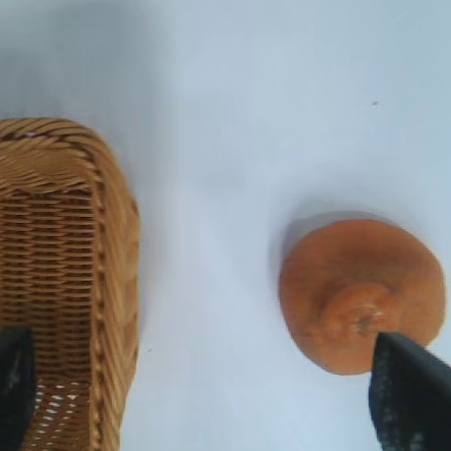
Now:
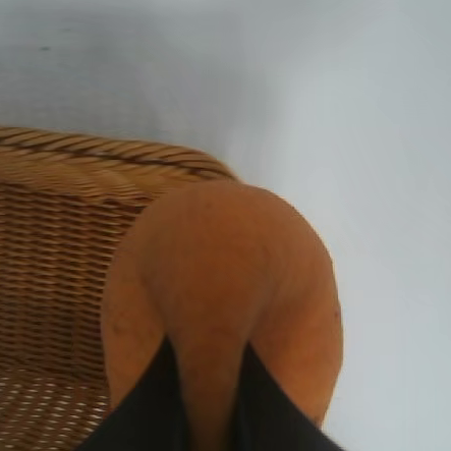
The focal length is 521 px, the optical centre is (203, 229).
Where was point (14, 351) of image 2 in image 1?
out of view
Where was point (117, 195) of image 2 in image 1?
[23, 184]
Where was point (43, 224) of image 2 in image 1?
out of view
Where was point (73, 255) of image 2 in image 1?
out of view
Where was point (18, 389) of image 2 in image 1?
out of view
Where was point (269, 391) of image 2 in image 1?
on the gripper
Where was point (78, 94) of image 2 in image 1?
out of view
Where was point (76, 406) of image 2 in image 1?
hidden
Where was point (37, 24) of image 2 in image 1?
out of view
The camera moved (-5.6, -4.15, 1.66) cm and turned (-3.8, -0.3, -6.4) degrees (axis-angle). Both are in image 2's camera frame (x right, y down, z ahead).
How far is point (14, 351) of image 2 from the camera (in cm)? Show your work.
Same point in image 1: out of view, so can't triangulate
Depth by eye ≈ 35.7 cm
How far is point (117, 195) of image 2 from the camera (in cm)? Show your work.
Same point in image 1: (23, 184)
Lens distortion: small
With the camera's turn undone = (23, 184) rotated by (3.8, 0.3, 6.4) degrees = (33, 129)
Disparity in x = 33 - 117 = -84 px
Pixels from centre = 33 - 203 = -170 px
Depth = (focal length * move right - pixels from centre * move ahead) / disparity = (521 * (-5.6) - (-170) * 1.66) / (-84) = (-2917.6 - (-282.2)) / (-84) = -2635.4 / (-84) = 31.4 cm
